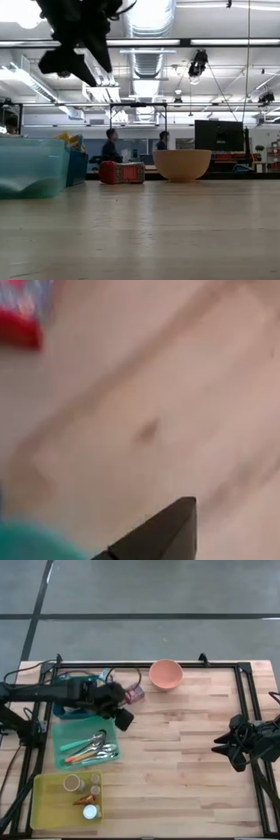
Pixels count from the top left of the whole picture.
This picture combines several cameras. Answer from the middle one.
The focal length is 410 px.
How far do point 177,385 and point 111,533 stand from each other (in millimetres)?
110

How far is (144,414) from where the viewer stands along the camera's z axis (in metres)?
0.29

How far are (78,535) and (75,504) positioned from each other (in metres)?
0.02

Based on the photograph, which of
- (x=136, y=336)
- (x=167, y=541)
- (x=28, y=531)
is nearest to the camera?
(x=167, y=541)

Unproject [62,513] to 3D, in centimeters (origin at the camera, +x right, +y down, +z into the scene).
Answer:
(-4.7, 5.9, 27.5)

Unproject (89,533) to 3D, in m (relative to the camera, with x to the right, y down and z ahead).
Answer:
(-0.031, 0.073, 0.274)

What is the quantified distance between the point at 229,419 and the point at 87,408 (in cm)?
9.8

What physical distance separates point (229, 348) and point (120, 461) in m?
0.11

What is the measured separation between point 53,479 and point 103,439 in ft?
0.13

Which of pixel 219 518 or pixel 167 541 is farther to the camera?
pixel 219 518

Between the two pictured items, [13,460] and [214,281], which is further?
[214,281]

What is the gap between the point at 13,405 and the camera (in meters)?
0.28

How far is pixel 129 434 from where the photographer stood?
0.28 metres

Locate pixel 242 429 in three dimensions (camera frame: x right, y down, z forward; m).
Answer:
(0.074, 0.007, 0.294)

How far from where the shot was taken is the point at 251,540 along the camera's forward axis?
0.28 metres

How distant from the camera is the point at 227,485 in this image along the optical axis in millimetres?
287

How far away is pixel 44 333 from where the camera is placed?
29.0 centimetres

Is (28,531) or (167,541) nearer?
(167,541)

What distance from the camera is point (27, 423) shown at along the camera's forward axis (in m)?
0.28

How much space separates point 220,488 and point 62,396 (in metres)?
0.12

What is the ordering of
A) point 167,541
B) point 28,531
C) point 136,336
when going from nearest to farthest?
1. point 167,541
2. point 28,531
3. point 136,336

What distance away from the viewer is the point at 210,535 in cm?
28.1

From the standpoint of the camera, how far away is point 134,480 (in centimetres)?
28.1
